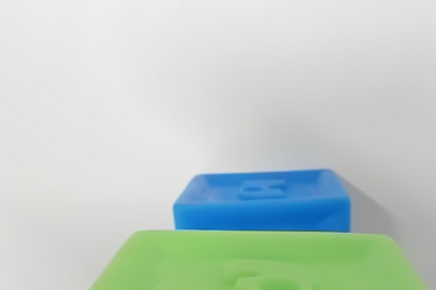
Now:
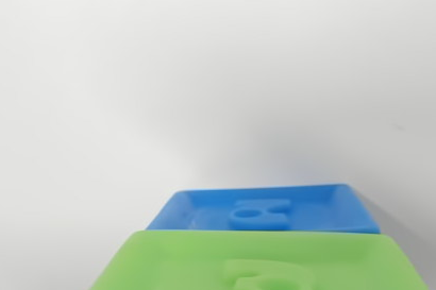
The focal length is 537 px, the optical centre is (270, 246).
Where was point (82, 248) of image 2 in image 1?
[119, 220]
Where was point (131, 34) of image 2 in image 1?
[162, 51]
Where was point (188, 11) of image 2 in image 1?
[207, 33]
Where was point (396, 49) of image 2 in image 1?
[368, 64]
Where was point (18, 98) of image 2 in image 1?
[72, 101]
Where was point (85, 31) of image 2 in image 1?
[126, 49]
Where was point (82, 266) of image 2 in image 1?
[119, 235]
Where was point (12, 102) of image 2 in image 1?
[67, 104]
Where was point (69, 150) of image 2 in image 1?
[111, 142]
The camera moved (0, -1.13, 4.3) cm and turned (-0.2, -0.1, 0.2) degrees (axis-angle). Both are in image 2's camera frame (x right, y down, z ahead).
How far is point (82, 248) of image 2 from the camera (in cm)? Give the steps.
In image 1: (119, 220)
Lens distortion: small
With the camera's turn undone = (119, 220) rotated by (0.2, 0.1, -0.2) degrees = (120, 219)
Parallax in x = 120 - 82 = 38 px
Pixels from centre = 120 - 270 = -150 px
Depth = (focal length · move right - pixels from centre · move ahead) / parallax = (537 · 0 - (-150) · 4.3) / 38 = (0 - (-645)) / 38 = 645 / 38 = 17.0 cm
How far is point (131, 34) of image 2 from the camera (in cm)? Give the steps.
In image 1: (162, 51)
Lens distortion: small
With the camera's turn undone = (162, 51) rotated by (0.2, 0.1, -0.2) degrees = (162, 49)
Parallax in x = 162 - 131 = 31 px
Pixels from centre = 162 - 270 = -108 px
Depth = (focal length · move right - pixels from centre · move ahead) / parallax = (537 · 0 - (-108) · 4.3) / 31 = (0 - (-464.4)) / 31 = 464.4 / 31 = 15.0 cm
